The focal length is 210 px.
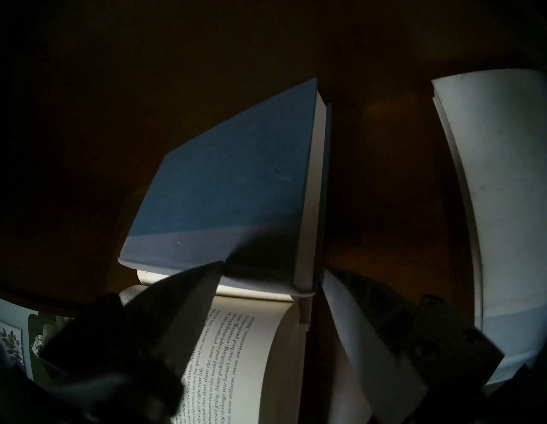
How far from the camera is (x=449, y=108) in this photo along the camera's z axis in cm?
11.4

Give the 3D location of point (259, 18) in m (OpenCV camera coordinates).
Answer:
(-0.007, -0.129, 0.120)

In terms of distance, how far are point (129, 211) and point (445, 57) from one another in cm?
55.8

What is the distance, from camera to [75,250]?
1.271 feet

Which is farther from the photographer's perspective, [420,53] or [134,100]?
[134,100]

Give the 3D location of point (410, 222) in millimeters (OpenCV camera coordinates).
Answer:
(92, 8, 128)

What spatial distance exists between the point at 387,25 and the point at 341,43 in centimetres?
3.4

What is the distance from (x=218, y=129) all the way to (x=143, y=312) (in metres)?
0.194

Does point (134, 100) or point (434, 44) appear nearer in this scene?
point (434, 44)

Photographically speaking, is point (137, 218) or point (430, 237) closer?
point (430, 237)

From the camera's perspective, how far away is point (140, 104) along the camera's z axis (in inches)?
8.01

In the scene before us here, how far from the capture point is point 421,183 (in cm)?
13.1

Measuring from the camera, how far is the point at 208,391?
4.49 inches

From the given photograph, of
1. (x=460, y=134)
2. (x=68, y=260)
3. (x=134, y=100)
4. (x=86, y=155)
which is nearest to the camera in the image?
(x=460, y=134)

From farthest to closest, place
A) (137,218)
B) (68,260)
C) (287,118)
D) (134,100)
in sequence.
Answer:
(68,260) → (137,218) → (134,100) → (287,118)

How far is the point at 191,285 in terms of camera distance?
0.301ft

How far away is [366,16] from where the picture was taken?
0.352 feet

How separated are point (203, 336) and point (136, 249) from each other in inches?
4.90

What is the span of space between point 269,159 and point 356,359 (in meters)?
0.119

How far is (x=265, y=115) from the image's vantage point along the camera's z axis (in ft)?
0.566

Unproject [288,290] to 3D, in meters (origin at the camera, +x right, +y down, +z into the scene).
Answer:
(0.009, 0.040, 0.102)

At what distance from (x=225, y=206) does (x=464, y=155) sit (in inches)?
6.06

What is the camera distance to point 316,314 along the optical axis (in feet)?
0.469
